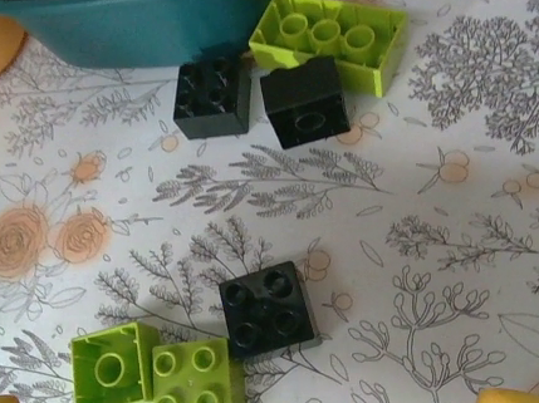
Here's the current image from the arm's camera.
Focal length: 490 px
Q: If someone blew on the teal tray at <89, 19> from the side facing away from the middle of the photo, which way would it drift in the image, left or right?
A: right
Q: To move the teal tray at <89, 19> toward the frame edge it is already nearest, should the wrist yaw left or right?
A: right
